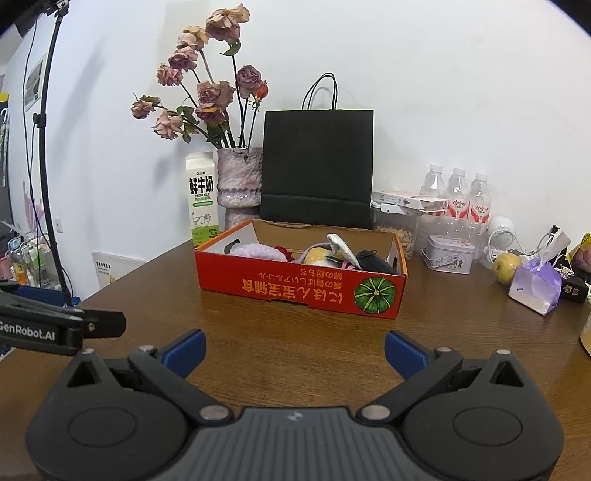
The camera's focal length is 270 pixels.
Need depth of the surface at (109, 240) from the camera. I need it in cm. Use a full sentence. The camera sees the surface at (109, 240) at a depth of 100.6 centimetres.
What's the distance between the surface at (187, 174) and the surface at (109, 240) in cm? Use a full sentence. In the real scene, the surface at (187, 174) and the surface at (109, 240) are separated by 71.4 centimetres, point to point.
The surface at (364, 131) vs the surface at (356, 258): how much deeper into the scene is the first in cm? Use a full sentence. Along the optical axis, the surface at (364, 131) is offset behind the surface at (356, 258) by 10.0 centimetres.
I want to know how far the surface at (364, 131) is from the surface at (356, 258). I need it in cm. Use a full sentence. The Euclidean distance from the surface at (364, 131) to the surface at (356, 258) measures 28.3 centimetres.
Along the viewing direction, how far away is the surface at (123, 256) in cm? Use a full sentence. From the lens, the surface at (123, 256) is about 100.5 centimetres away.
